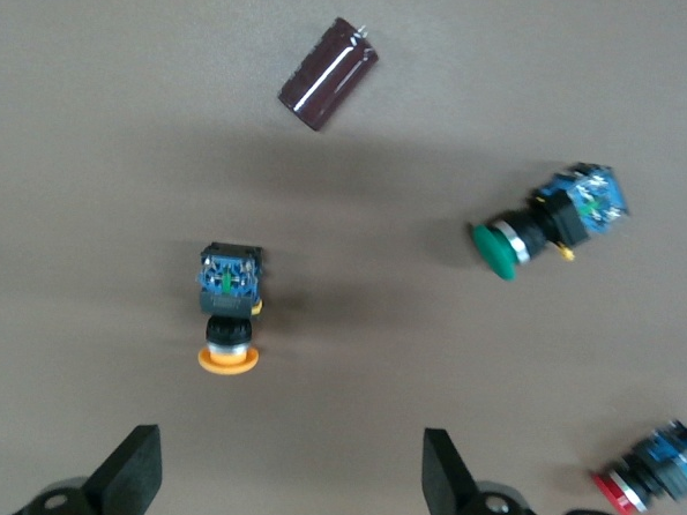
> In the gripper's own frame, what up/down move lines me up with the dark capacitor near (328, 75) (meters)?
up: 0.154
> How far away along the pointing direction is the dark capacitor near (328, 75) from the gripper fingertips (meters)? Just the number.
0.084
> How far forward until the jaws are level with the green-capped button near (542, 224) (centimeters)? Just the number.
10.2
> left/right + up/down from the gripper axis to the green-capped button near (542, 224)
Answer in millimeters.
right: 137, up: 78
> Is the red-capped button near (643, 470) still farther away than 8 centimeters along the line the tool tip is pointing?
yes
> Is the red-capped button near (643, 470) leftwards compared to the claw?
no
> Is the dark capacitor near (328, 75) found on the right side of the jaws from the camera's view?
yes
